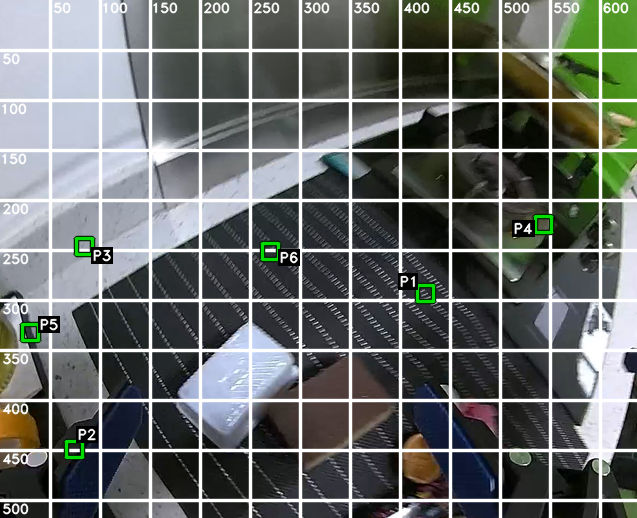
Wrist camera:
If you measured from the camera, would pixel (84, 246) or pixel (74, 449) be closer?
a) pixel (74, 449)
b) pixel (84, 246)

a

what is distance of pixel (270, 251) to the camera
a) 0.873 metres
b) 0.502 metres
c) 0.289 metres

c

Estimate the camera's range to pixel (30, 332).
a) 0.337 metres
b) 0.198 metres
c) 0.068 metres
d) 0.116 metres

b

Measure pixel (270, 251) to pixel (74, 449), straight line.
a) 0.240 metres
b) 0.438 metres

a

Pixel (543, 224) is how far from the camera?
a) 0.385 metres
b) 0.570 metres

a

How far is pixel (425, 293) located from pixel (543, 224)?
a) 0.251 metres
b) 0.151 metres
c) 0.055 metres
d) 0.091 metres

a

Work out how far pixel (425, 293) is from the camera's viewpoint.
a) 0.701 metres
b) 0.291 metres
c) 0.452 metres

b

